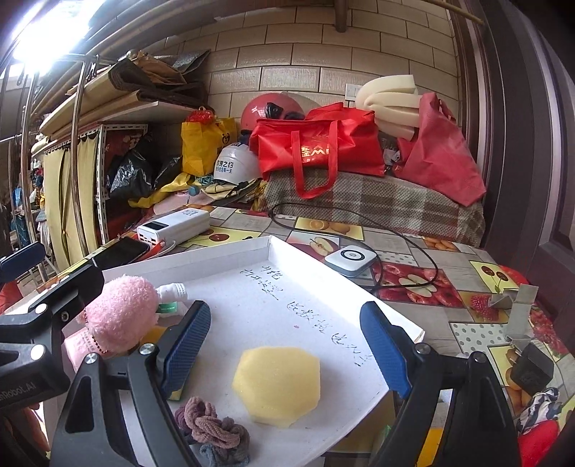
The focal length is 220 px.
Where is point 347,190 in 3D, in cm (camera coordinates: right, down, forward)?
(17.8, -15.3, 60.4)

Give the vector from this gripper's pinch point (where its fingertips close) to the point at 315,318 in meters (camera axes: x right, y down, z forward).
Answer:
(0.032, 0.043, 0.098)

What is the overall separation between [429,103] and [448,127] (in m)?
0.096

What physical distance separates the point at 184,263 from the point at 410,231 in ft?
1.967

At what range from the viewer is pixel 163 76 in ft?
1.991

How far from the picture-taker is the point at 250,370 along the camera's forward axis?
0.134m

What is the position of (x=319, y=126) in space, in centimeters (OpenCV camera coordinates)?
(10.1, -34.0, 57.2)

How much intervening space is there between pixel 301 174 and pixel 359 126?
0.219m

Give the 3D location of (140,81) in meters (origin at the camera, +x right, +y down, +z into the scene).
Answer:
(-0.493, -0.557, 0.477)

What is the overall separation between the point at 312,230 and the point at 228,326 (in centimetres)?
31.6

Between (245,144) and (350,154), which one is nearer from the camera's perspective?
(350,154)

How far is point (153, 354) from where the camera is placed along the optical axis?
66 mm

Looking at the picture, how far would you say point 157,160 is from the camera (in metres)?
0.828

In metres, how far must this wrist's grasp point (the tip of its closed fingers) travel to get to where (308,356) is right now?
0.058

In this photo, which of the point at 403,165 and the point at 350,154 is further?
the point at 403,165

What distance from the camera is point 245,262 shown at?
31.0cm

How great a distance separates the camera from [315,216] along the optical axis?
2.154 feet

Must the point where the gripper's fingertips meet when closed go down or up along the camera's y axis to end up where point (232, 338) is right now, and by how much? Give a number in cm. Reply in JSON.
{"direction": "down", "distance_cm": 5.2}

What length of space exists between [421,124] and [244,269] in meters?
0.611

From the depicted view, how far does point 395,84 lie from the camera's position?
49.1 cm

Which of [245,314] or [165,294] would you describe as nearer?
[165,294]

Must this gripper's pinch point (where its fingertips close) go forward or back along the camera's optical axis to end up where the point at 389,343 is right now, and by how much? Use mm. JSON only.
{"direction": "back", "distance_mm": 51}

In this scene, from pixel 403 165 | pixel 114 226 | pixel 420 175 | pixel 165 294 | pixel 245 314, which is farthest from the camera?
pixel 114 226

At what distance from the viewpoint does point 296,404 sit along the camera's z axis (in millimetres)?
113

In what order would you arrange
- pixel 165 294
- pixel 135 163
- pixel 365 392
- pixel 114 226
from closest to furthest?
1. pixel 365 392
2. pixel 165 294
3. pixel 135 163
4. pixel 114 226

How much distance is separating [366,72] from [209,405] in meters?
1.110

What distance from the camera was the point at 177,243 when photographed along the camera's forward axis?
36.4 cm
